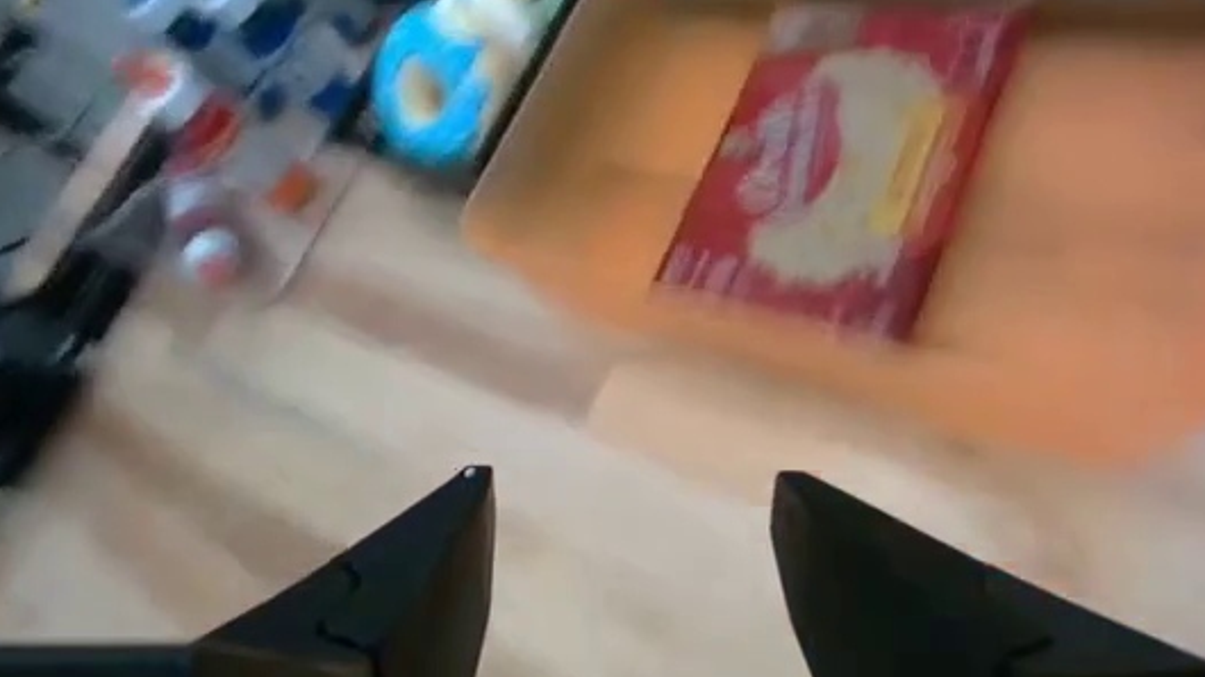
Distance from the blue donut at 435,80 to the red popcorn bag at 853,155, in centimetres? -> 19.3 centimetres
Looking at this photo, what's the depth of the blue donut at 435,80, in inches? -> 13.8 inches
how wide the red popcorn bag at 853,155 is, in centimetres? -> 10.1 centimetres
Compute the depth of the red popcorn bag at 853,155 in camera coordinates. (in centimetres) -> 29.9 centimetres
